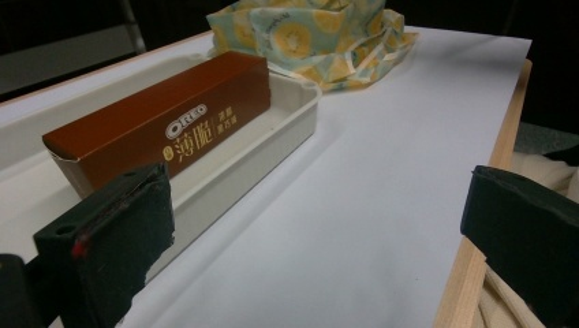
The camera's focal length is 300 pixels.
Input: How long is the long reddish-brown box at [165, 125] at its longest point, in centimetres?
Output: 19.0
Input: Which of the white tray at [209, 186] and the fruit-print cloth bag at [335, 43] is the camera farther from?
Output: fruit-print cloth bag
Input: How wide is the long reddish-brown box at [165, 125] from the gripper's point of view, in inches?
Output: 2.7
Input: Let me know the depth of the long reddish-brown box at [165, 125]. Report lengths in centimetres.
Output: 22.0
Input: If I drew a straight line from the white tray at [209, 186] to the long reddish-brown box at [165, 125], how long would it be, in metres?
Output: 0.069
